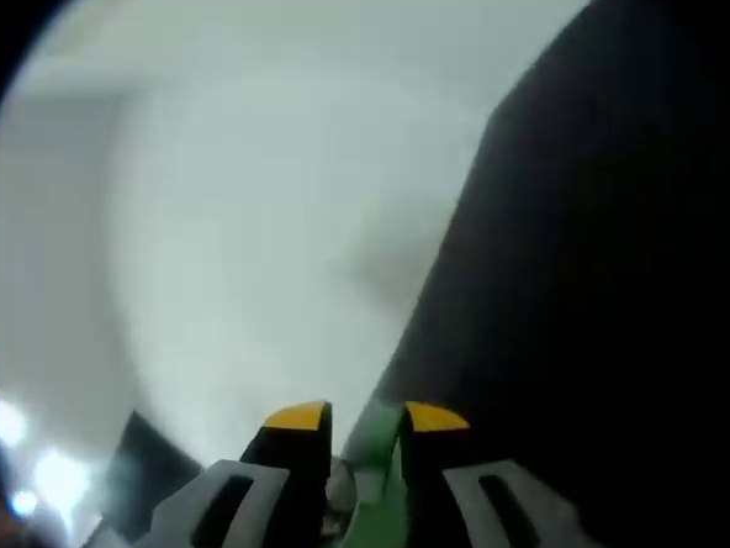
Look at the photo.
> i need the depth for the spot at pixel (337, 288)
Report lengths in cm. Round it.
Looks like 72 cm.
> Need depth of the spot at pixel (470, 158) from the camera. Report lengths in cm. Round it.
54 cm.
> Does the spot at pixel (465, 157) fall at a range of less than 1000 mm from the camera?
Yes
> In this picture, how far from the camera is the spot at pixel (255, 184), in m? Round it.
Maybe 0.66 m.
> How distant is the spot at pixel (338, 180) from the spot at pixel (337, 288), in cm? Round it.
approx 29 cm
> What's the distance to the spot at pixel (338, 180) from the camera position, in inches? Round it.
The camera is 24 in from the spot at pixel (338, 180).
